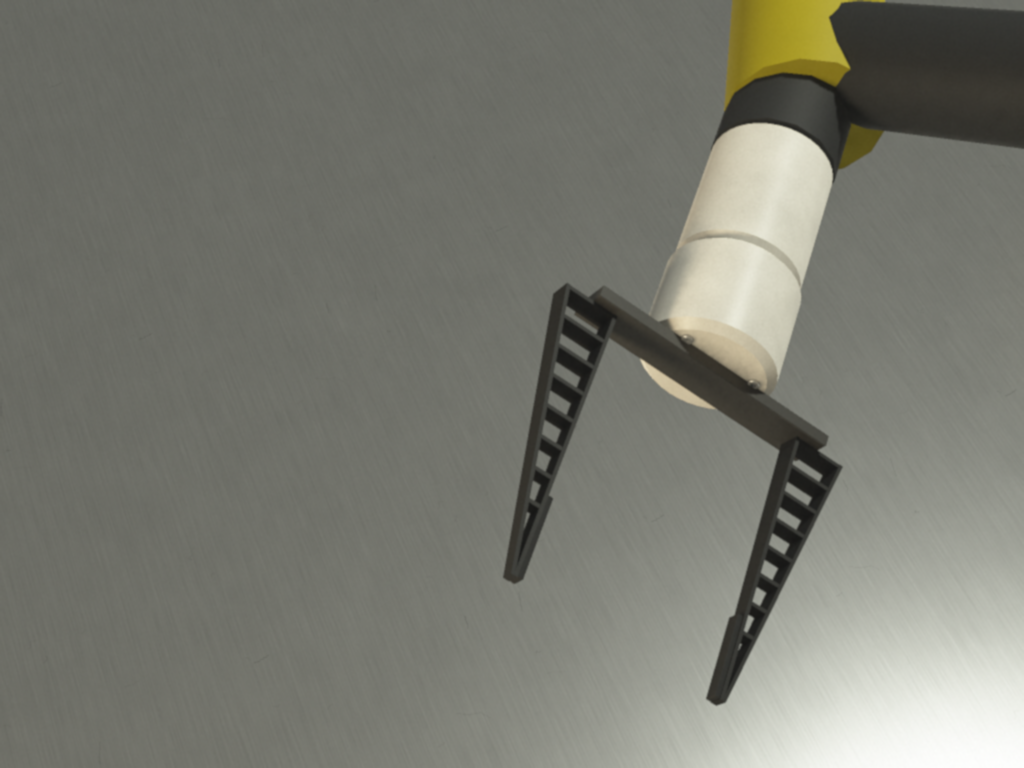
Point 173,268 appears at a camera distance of 1.71m.
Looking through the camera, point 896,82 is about 0.71m away.
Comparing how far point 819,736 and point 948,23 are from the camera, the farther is point 819,736.
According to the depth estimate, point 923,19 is 0.71m from the camera.
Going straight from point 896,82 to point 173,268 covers 1.12m.
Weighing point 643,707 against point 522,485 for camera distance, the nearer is point 522,485.
